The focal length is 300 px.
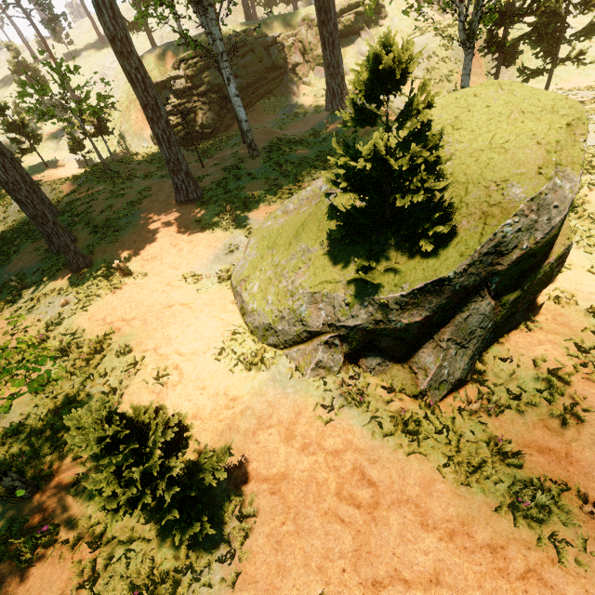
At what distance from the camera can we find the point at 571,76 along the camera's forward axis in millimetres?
26016

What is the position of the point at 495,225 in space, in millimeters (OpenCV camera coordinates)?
(3940, -1437, 5934)

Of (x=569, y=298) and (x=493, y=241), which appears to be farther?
(x=569, y=298)

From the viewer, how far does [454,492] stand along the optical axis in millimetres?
5734

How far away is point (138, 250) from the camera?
1445 cm

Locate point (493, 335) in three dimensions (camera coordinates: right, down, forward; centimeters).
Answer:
(501, 96, 761)

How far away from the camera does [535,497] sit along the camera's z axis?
5391mm

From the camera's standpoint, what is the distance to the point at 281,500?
5945 millimetres

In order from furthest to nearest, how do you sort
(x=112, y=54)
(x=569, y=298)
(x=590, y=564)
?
1. (x=112, y=54)
2. (x=569, y=298)
3. (x=590, y=564)

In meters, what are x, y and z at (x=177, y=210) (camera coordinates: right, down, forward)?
(-6.71, -4.84, 16.58)

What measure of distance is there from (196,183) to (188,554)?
16.6 meters

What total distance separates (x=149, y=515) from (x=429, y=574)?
5.41 metres

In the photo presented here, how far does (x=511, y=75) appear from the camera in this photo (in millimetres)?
27078

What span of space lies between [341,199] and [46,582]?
9394mm

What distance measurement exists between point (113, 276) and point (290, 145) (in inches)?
611

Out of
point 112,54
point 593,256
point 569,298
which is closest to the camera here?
point 569,298

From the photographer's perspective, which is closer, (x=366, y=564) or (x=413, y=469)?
(x=366, y=564)

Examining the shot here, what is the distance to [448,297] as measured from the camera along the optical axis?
6277 mm

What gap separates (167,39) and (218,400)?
61384mm

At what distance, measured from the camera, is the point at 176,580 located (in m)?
5.27

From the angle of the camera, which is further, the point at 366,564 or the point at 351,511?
the point at 351,511

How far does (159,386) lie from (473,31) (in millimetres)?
17476

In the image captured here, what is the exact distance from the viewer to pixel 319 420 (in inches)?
276
